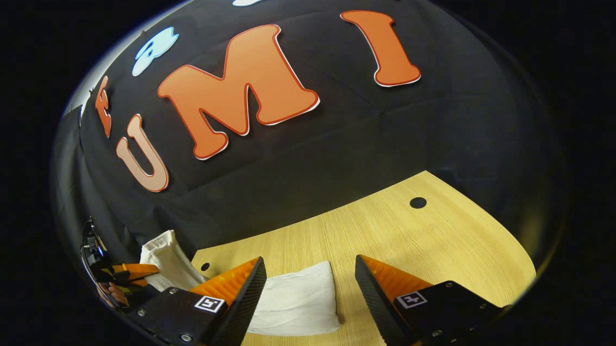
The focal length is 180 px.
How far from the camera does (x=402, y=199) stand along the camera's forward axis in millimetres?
499

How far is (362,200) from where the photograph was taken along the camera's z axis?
1.919 feet

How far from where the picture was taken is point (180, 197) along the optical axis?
0.502 meters

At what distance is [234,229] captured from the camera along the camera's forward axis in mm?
606

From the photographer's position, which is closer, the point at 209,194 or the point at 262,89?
the point at 262,89

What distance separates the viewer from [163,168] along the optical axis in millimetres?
430

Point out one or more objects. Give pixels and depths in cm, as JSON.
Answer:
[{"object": "booth wall", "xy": [338, 142], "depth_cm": 44.9}, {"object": "table", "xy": [392, 229], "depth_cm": 41.8}]

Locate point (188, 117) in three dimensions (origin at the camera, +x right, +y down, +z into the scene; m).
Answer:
(-0.307, -0.170, 0.354)

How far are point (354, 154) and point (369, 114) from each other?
13.3 cm

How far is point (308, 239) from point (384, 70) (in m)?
0.601

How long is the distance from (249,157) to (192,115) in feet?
0.673

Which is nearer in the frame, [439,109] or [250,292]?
[250,292]

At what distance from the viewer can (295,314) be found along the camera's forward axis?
0.258 m

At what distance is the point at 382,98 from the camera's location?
0.384 m

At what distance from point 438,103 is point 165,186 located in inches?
38.17

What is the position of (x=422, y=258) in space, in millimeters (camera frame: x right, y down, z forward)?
(270, 218, 296)

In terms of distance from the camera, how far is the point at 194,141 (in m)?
0.392

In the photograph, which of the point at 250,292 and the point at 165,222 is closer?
the point at 250,292
